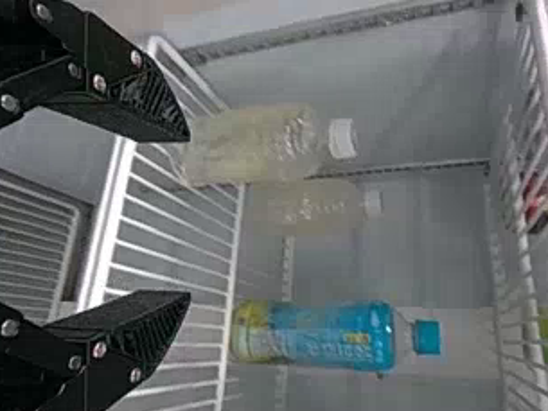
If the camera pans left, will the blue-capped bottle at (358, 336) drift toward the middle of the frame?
no
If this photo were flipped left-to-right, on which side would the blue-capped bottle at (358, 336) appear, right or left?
left
